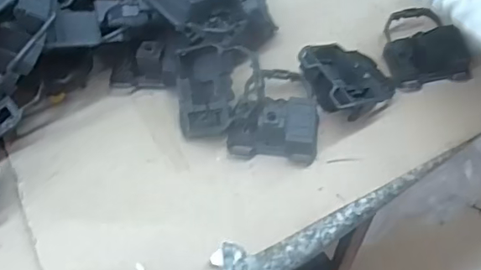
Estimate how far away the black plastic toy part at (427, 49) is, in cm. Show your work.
Edges: (382, 55), (472, 55)
Actual size ≈ 7.9 cm
Size in the image = 472 − 382 = 90 px
Focal length ≈ 530 px
Depth = focal length × actual size / size in the image = 530 × 7.9 / 90 = 46.5 cm
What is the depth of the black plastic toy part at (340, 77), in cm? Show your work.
Edges: (310, 45), (354, 120)
Actual size ≈ 7.2 cm
Size in the image = √((354 − 310)² + (120 − 45)²) = 87 px
Depth = focal length × actual size / size in the image = 530 × 7.2 / 87 = 43.9 cm
